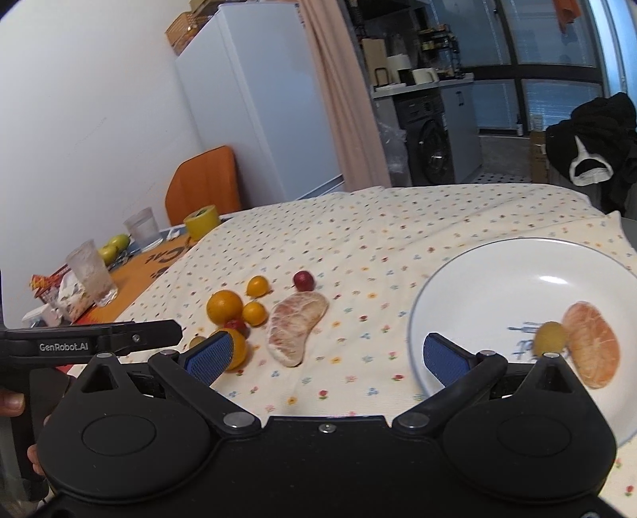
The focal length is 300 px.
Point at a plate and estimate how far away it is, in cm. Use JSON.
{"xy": [489, 297], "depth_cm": 22.5}
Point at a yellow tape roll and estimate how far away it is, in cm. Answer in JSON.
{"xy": [202, 220], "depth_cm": 59.9}
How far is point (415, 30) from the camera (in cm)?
201.9
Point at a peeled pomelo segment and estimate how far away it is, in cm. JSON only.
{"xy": [295, 315], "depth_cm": 27.7}
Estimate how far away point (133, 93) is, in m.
1.020
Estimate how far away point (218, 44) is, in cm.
84.7
